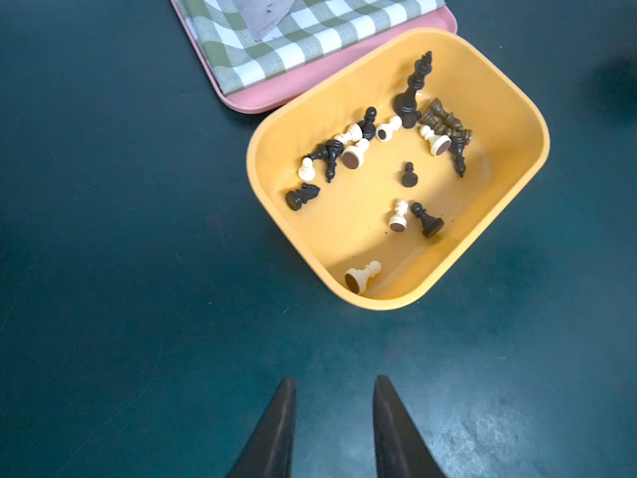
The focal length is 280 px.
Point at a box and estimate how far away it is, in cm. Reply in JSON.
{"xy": [498, 142], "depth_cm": 27.7}
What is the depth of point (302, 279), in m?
0.236
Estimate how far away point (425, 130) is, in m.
0.290
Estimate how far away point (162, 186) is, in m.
0.245
